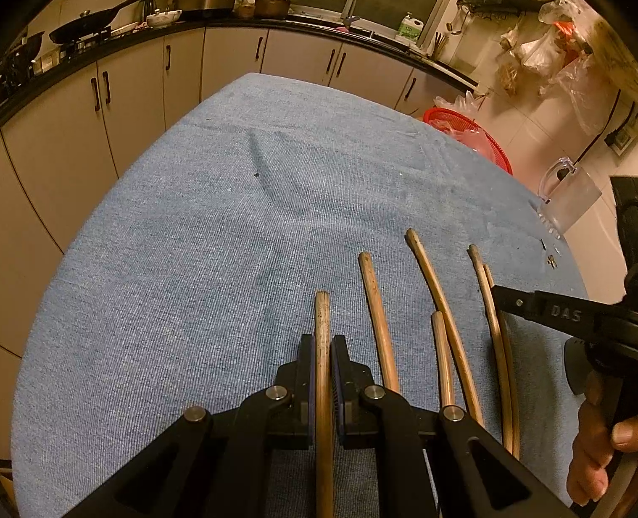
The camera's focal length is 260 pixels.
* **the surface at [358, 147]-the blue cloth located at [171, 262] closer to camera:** the blue cloth located at [171, 262]
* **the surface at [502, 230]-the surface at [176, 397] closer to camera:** the surface at [176, 397]
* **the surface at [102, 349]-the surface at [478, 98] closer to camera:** the surface at [102, 349]
